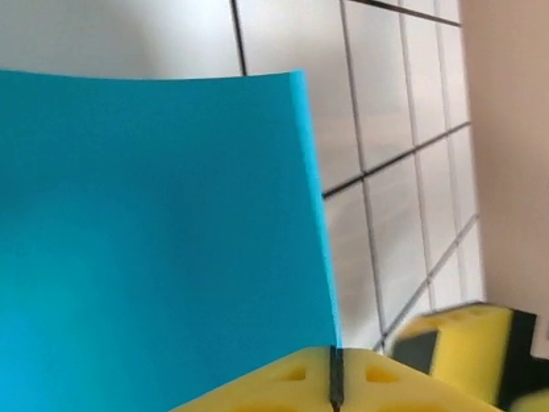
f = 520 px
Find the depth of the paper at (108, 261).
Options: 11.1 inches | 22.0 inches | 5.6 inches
5.6 inches
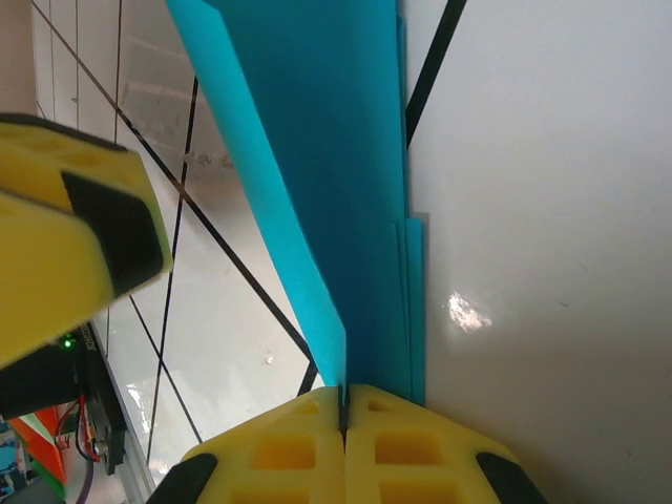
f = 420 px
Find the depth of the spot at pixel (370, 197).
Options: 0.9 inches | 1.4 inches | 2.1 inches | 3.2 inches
3.2 inches
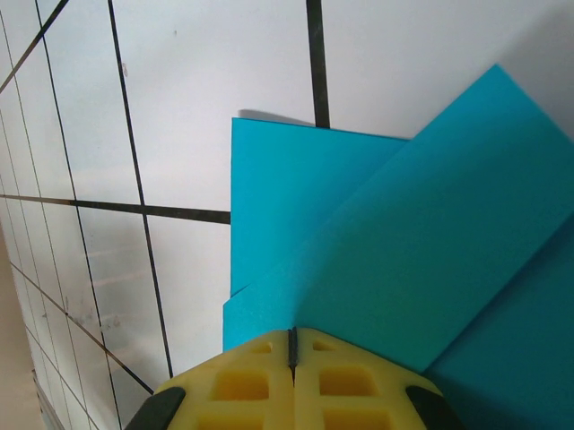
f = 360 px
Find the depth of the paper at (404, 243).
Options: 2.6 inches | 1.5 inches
2.6 inches
